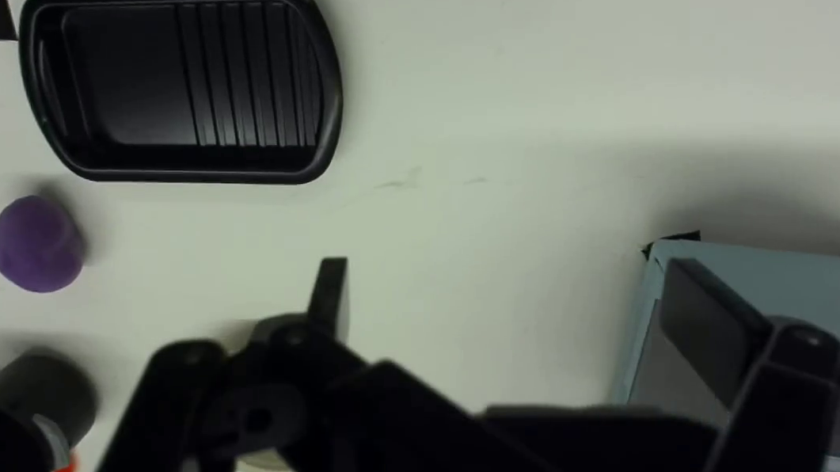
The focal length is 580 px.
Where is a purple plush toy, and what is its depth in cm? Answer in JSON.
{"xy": [37, 242], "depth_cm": 49.8}
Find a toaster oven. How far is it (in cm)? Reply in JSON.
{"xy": [818, 283], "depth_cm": 41.0}
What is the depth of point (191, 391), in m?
0.10
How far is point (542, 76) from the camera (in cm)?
42.7
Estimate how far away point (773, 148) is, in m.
0.43
